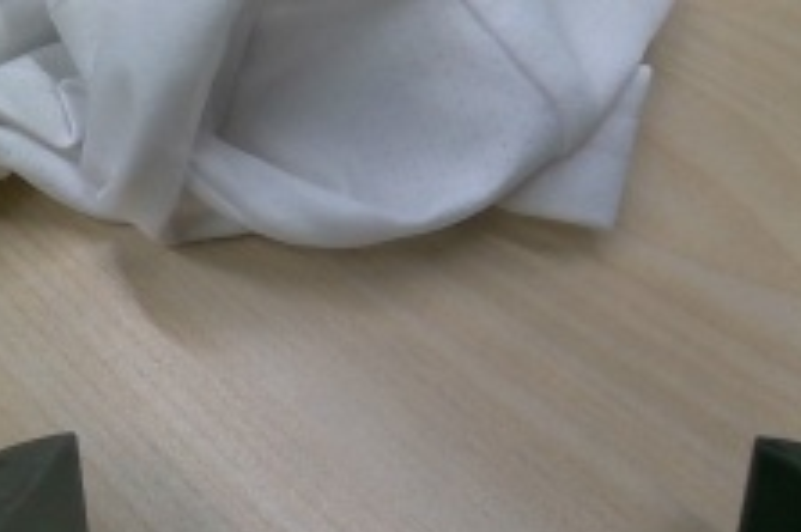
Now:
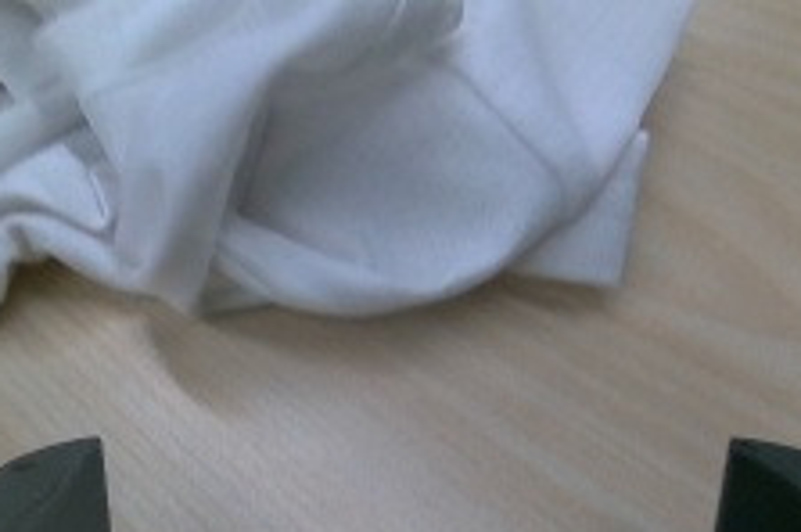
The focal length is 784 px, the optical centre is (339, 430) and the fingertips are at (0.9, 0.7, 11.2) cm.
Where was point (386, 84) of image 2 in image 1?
[377, 3]
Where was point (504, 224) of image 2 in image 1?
[497, 156]
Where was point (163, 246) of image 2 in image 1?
[131, 162]
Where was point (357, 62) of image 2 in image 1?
out of view
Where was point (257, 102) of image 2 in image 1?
[237, 11]
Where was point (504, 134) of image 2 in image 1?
[501, 59]
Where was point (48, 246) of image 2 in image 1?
[10, 161]
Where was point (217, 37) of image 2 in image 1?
out of view
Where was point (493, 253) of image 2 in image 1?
[484, 186]
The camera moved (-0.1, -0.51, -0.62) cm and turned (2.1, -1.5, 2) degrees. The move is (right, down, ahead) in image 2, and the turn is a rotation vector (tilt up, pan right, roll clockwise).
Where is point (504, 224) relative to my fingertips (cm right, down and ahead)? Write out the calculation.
Same point in image 1: (497, 156)
Lens distortion: small
Corrected for the turn = (497, 156) rotated by (-2.1, 1.5, -2) degrees = (507, 181)
Parallax in y = 181 - 224 = -43 px
Pixels from centre = 181 - 430 = -249 px
Depth = (focal length × move down - pixels from centre × move ahead) / parallax = (784 × (-0.51) - (-249) × (-0.62)) / (-43) = (-399.84 - 154.38) / (-43) = -554.22 / (-43) = 12.9 cm
Right of the camera = (x - centre x) × depth / focal length = (504 - 339) × 12.9 / 784 = 2.7 cm
Down from the camera = (y - centre y) × depth / focal length = (224 - 430) × 12.9 / 784 = -3.4 cm
Offset = (right, down, depth) - fingertips = (2.7, -3.4, 12.9) - (0.9, 0.7, 11.2) = (1.8, -4.1, 1.7) cm
If I closed now, would that point be between the fingertips? no
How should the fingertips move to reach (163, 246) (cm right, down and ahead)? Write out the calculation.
Same point in image 1: (131, 162)
Lens distortion: small
Corrected for the turn = (131, 162) rotated by (-2.1, 1.5, -2) degrees = (147, 202)
Parallax in y = 202 - 246 = -44 px
Pixels from centre = 202 - 430 = -228 px
Depth = (focal length × move down - pixels from centre × move ahead) / parallax = (784 × (-0.51) - (-228) × (-0.62)) / (-44) = (-399.84 - 141.36) / (-44) = -541.2 / (-44) = 12.3 cm
Right of the camera = (x - centre x) × depth / focal length = (163 - 339) × 12.3 / 784 = -2.8 cm
Down from the camera = (y - centre y) × depth / focal length = (246 - 430) × 12.3 / 784 = -2.9 cm
Offset = (right, down, depth) - fingertips = (-2.8, -2.9, 12.3) - (0.9, 0.7, 11.2) = (-3.7, -3.6, 1.1) cm
If I closed now, would that point be between the fingertips? no
